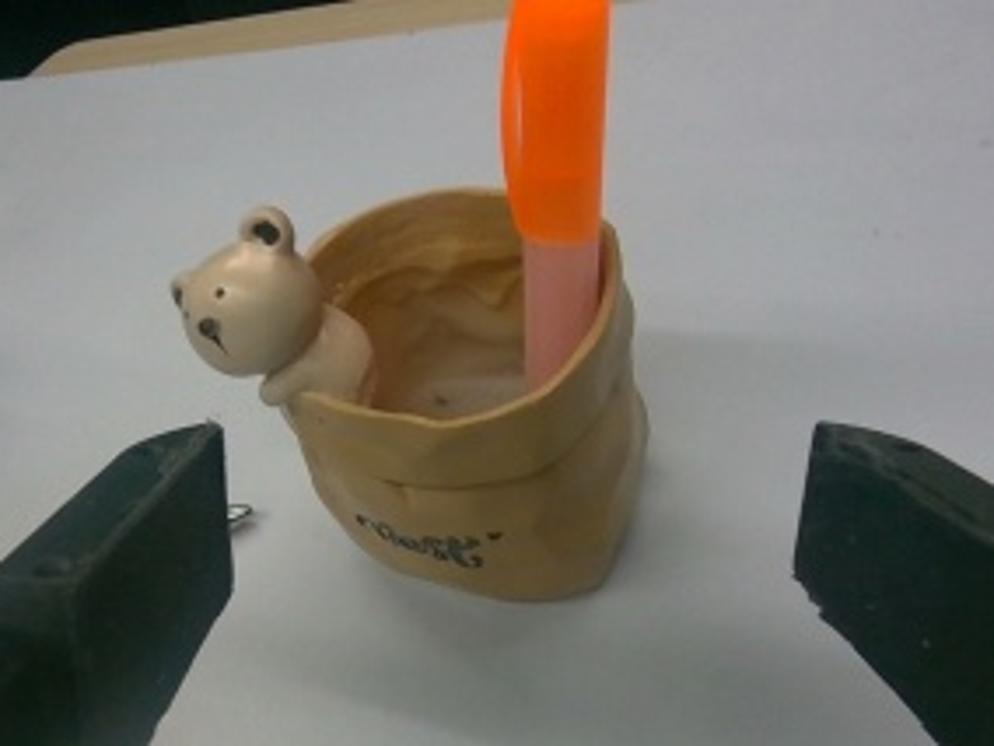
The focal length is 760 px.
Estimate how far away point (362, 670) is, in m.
0.19
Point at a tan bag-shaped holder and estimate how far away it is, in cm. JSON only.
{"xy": [477, 481], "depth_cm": 14.3}
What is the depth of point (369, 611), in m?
0.20
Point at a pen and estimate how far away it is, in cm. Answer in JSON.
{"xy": [554, 64], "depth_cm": 11.0}
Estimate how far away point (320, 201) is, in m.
0.33
